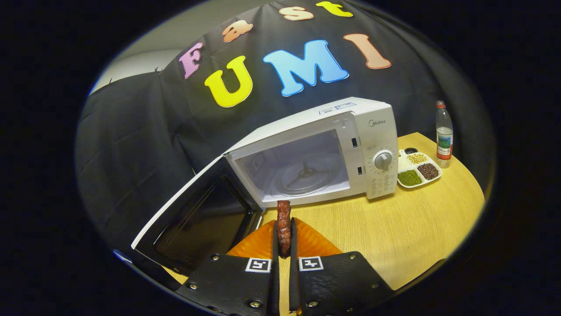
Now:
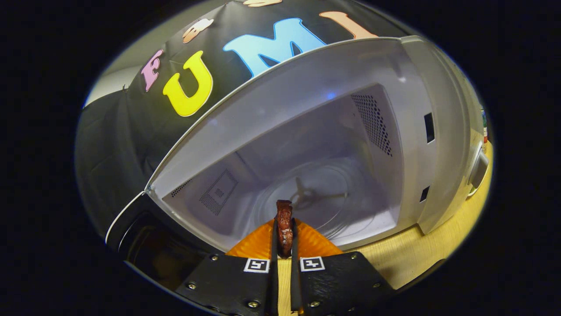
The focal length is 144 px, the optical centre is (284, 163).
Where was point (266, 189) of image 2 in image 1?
[284, 167]
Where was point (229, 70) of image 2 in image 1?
[266, 78]
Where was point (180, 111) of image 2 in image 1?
[220, 102]
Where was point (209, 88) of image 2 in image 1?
[249, 89]
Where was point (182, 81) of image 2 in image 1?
[224, 78]
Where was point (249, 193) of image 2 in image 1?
[272, 167]
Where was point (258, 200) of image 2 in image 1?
[278, 173]
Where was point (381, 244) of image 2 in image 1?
[342, 199]
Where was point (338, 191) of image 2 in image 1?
[324, 169]
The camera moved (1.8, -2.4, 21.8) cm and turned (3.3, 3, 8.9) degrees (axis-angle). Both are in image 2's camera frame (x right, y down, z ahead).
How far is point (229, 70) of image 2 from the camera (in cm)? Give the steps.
In image 1: (266, 78)
Lens distortion: too large to triangulate
Depth by eye ≈ 40.6 cm
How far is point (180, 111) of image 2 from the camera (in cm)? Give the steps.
In image 1: (220, 102)
Lens distortion: too large to triangulate
Depth by eye ≈ 49.1 cm
